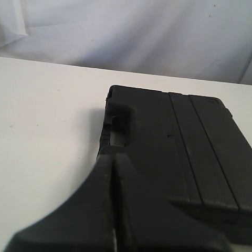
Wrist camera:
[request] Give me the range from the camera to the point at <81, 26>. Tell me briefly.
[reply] That's 31.4 inches.
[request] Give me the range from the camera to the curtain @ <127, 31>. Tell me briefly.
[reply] That's 31.6 inches.
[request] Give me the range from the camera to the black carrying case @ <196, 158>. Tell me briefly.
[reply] That's 13.4 inches.
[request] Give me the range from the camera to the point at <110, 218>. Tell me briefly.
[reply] That's 2.7 inches.
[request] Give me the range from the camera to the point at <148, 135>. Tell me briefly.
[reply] That's 14.4 inches.
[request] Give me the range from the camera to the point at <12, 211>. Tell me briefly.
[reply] That's 12.0 inches.
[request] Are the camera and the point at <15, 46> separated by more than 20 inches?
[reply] Yes.
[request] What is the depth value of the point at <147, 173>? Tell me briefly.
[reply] I'd estimate 11.8 inches.
